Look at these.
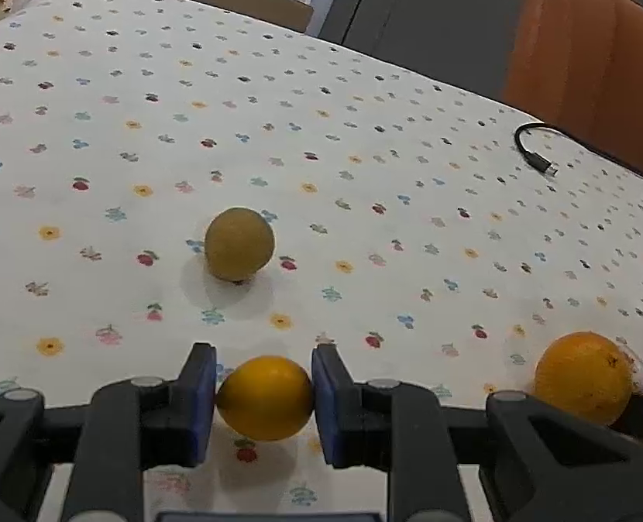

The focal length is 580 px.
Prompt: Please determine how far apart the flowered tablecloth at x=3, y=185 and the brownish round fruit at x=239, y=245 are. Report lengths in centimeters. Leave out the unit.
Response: 9.6

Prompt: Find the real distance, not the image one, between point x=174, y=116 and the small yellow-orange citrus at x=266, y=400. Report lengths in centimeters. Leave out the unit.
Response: 18.8

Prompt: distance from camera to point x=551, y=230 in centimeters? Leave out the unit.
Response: 34.2

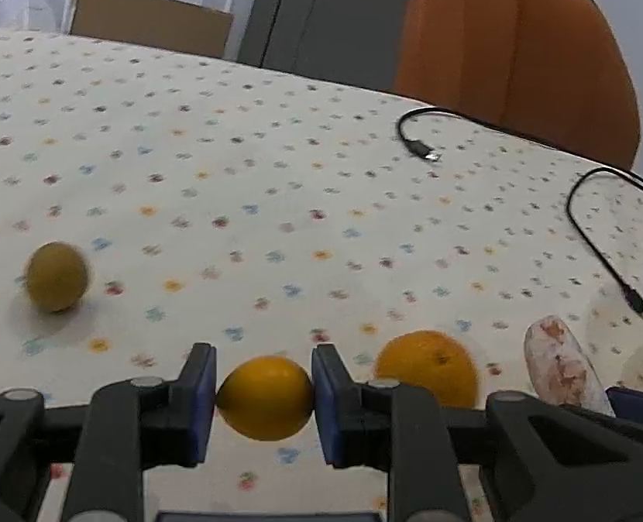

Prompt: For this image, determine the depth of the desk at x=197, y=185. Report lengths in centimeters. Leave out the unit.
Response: 30.1

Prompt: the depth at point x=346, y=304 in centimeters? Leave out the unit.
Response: 26.8

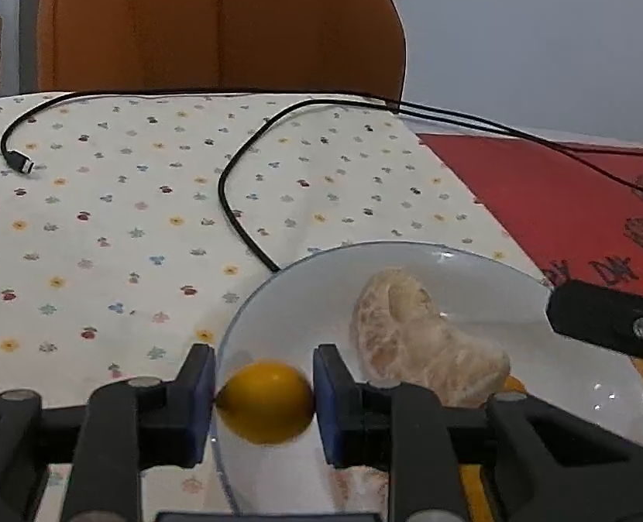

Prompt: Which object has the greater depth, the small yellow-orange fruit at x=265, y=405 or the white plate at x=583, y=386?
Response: white plate

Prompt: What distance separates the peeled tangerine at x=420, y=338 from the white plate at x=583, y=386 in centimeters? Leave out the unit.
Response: 9.6

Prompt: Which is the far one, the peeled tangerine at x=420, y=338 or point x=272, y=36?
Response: point x=272, y=36

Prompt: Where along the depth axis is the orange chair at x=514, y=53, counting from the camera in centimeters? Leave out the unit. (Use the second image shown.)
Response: 67.1

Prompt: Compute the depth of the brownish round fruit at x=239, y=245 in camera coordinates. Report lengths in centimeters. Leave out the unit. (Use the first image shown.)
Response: 20.0

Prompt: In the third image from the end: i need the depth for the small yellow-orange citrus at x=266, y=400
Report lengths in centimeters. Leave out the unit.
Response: 13.2

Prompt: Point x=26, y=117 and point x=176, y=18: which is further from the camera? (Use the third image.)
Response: point x=176, y=18

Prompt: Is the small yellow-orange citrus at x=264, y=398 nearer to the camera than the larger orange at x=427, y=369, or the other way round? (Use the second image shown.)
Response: small yellow-orange citrus

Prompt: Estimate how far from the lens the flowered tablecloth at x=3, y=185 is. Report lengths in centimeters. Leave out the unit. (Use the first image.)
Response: 19.7

